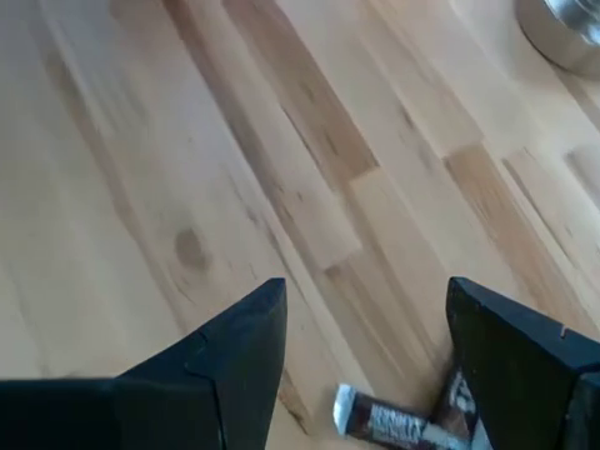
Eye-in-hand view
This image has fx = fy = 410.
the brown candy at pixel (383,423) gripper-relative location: 1in to the right, 6in down, 4in forward
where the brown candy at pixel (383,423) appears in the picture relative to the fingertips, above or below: below
